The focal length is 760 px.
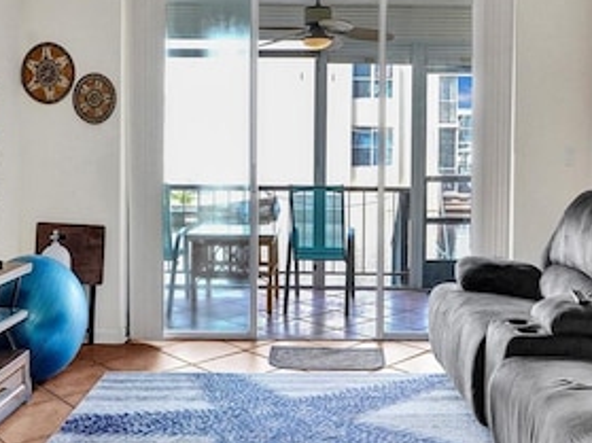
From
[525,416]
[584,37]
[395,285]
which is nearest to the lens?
[525,416]

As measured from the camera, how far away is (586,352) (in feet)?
9.40

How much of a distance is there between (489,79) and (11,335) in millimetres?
3098

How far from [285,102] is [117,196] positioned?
64.7 inches

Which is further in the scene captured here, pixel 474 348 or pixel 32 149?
pixel 32 149

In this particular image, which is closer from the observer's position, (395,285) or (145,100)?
(145,100)

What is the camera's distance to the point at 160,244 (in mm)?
4824

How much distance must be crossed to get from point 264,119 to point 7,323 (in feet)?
8.42

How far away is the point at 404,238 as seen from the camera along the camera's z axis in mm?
5943

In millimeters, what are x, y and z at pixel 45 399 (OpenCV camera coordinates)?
(-1207, 854, 3796)

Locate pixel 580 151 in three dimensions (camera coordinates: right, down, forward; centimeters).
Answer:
(180, -45, 472)

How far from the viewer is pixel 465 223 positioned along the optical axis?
17.2 feet

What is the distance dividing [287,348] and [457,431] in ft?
5.31

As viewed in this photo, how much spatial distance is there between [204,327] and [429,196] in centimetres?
188

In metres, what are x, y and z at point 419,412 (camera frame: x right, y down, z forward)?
(0.57, 0.87, 3.54)

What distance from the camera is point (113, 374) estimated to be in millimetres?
4179

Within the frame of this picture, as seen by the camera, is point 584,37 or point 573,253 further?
point 584,37

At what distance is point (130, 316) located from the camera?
4916 mm

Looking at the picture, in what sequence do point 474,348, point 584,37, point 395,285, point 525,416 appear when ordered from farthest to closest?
1. point 395,285
2. point 584,37
3. point 474,348
4. point 525,416

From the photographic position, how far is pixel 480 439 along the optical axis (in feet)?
10.5

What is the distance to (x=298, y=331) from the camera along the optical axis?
17.0 ft

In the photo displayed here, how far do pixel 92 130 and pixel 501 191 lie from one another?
2.59 metres

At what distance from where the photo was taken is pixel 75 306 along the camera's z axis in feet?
13.1
